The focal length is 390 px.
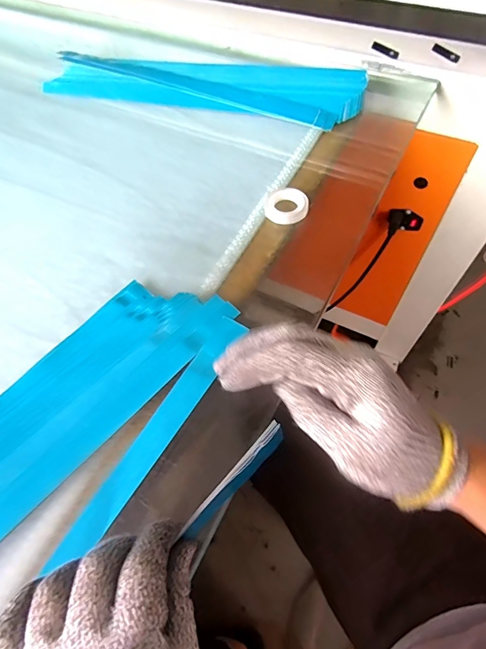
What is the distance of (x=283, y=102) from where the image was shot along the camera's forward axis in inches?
18.53

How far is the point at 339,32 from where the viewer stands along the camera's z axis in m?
0.545

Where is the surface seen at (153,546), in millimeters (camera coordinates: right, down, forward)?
(-47, 116, 203)

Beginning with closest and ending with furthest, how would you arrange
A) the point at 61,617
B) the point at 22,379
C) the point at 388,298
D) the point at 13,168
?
the point at 61,617
the point at 22,379
the point at 13,168
the point at 388,298

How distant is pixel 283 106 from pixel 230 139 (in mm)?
79

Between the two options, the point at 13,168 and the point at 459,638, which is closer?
the point at 459,638

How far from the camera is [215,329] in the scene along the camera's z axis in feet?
1.048

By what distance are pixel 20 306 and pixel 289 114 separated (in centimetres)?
36.3

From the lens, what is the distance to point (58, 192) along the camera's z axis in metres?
0.425

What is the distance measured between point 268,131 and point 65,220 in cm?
25.0

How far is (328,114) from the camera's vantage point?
1.482 feet

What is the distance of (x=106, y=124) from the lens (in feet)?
1.558

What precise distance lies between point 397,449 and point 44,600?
0.628 feet

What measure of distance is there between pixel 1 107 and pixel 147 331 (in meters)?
0.417

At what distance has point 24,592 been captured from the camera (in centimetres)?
19.9

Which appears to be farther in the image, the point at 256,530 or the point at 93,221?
the point at 256,530

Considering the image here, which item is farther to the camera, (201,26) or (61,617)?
(201,26)

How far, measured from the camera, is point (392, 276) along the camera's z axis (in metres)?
0.812

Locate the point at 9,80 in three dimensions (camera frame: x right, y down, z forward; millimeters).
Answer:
(-320, -333, 533)

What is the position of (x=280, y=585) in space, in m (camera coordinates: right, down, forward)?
(0.086, 0.598, 0.895)

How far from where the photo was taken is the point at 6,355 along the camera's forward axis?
33.0cm

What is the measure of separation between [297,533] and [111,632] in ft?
1.385

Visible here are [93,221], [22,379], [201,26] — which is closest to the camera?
[22,379]
